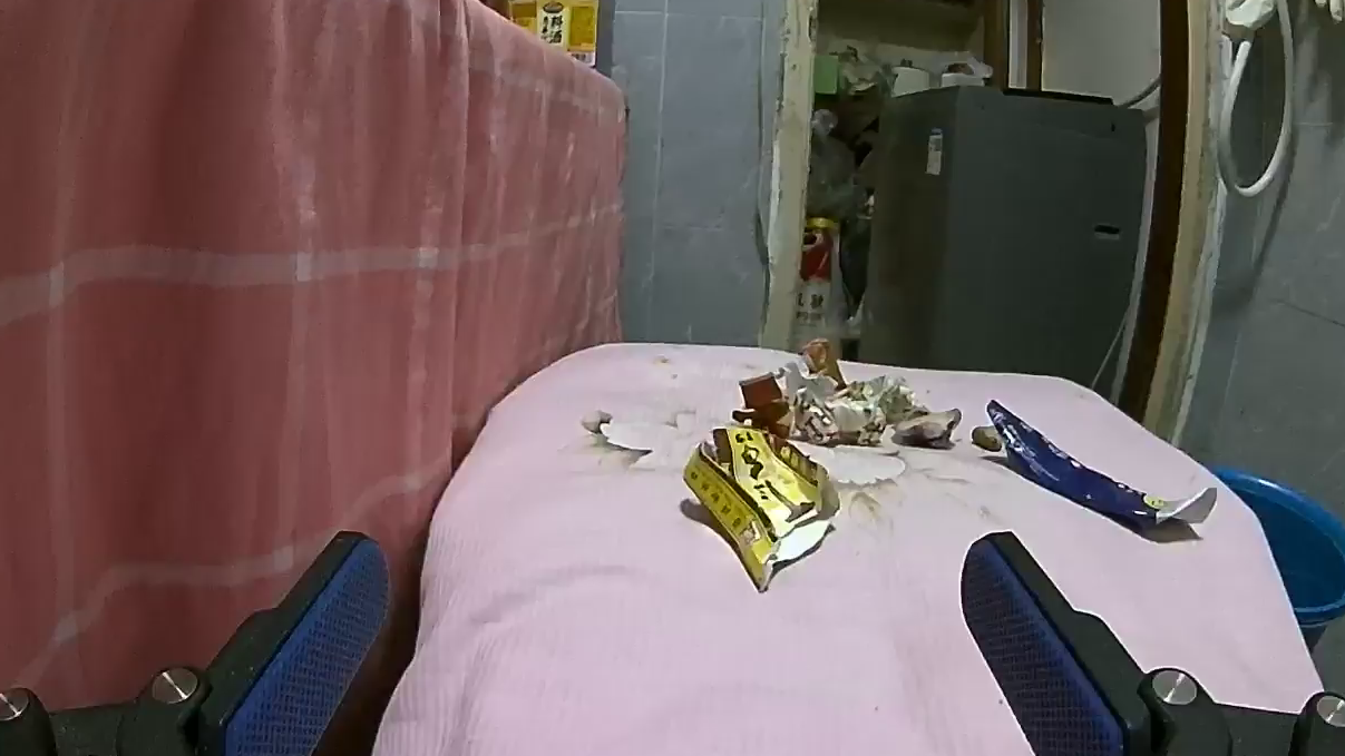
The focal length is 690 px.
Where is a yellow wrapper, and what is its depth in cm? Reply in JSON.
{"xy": [772, 499], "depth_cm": 29.4}
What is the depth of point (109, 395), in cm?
14.0
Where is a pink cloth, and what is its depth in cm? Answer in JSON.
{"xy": [177, 223], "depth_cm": 14.9}
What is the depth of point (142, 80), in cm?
12.4
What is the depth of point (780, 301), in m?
0.956
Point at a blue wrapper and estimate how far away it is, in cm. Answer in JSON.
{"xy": [1032, 454], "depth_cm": 33.7}
